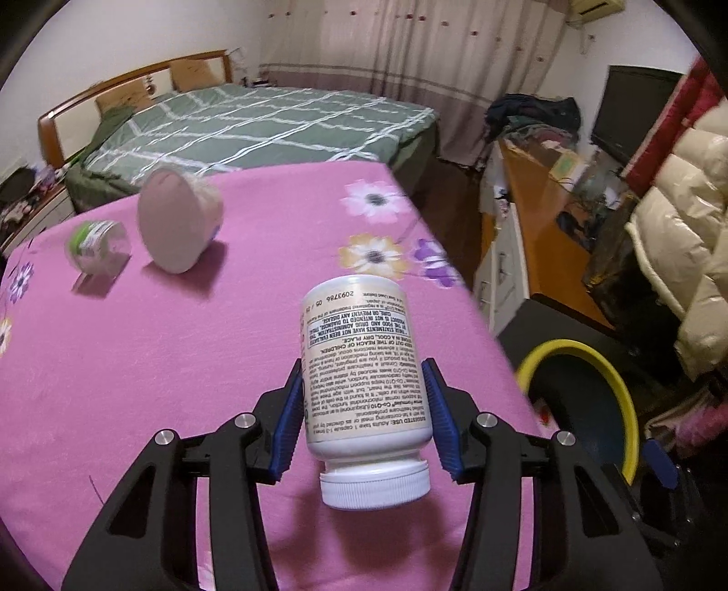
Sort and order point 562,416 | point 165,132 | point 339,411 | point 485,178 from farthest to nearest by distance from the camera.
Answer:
point 485,178 → point 165,132 → point 562,416 → point 339,411

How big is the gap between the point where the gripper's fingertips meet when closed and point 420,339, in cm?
8.2

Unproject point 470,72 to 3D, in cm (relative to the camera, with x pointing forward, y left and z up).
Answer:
(176.5, -98.7, 206.2)

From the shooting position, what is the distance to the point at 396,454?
77 millimetres

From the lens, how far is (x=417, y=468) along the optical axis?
7.6cm

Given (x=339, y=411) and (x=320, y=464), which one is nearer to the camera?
(x=339, y=411)

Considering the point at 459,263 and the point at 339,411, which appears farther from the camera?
the point at 459,263

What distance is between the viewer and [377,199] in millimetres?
296

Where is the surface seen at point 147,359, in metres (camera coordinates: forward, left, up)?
(0.156, 0.155, -0.043)

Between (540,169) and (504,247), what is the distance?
885 mm

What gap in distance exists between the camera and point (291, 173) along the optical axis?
0.30 metres

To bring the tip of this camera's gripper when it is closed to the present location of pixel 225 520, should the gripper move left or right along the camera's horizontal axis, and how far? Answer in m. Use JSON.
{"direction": "left", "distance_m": 0.028}

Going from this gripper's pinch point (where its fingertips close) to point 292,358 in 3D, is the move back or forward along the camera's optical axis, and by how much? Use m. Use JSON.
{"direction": "forward", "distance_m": 0.047}

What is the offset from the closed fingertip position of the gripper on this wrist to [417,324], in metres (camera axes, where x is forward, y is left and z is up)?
(0.078, -0.042, 0.016)

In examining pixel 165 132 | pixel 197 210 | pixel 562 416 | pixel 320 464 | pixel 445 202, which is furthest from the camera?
pixel 445 202

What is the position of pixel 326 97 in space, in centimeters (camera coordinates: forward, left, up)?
(153.4, 24.0, 137.4)

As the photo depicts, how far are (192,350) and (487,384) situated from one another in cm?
21.1

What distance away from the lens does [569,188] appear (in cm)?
106.7

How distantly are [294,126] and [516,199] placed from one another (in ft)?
3.05

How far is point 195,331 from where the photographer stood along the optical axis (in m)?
0.18

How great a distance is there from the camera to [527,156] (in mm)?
1310

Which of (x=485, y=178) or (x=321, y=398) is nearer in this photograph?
(x=321, y=398)

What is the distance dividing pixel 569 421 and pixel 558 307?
302 mm

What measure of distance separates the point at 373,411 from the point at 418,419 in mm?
15

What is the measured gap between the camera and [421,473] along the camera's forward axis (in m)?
0.07

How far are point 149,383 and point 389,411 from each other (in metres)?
0.17

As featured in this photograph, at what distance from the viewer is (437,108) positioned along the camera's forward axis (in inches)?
83.52
